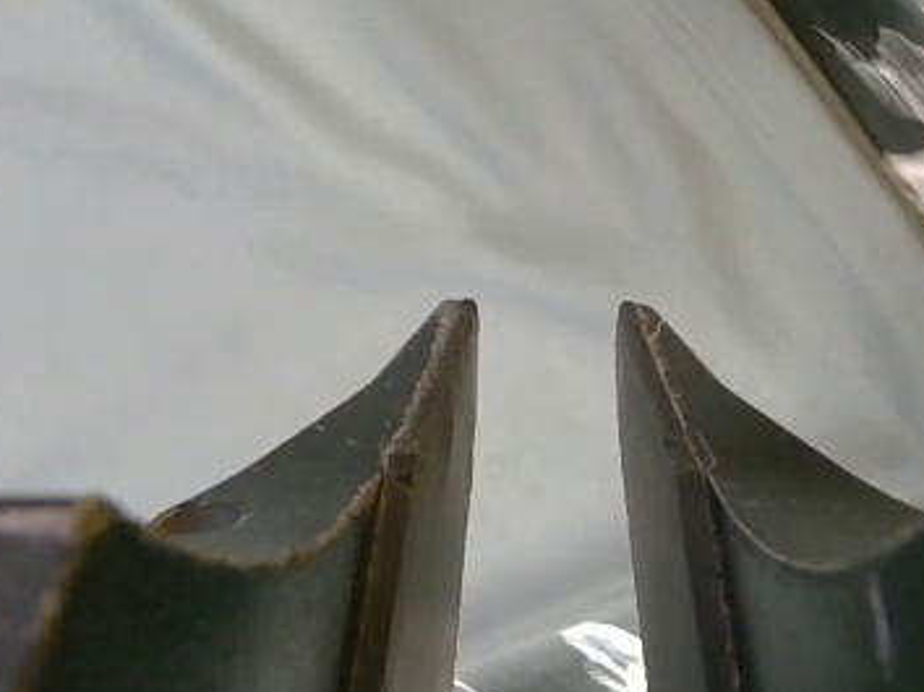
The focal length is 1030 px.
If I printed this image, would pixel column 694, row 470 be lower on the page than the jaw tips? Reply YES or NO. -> YES
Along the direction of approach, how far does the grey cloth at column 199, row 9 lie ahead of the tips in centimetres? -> 9.3 cm
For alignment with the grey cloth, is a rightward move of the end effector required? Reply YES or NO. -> NO
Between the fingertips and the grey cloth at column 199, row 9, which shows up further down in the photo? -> the fingertips
